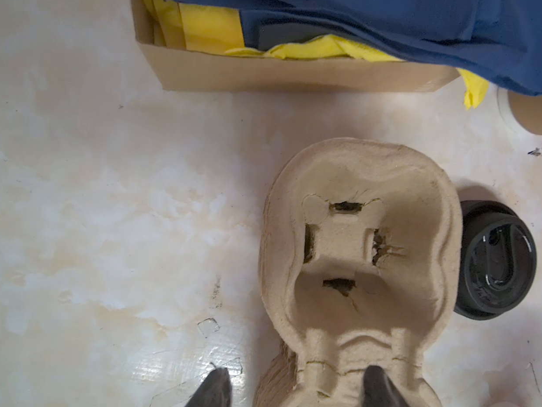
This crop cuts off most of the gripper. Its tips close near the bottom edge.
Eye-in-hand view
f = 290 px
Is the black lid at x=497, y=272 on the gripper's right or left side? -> right
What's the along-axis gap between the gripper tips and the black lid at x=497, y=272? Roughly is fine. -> approx. 12 centimeters
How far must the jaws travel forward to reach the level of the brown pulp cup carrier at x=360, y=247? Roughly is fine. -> approx. 10 centimeters
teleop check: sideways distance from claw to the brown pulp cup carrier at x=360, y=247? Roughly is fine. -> right by 5 centimeters
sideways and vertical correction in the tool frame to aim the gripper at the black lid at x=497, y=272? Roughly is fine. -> right by 16 centimeters and down by 5 centimeters
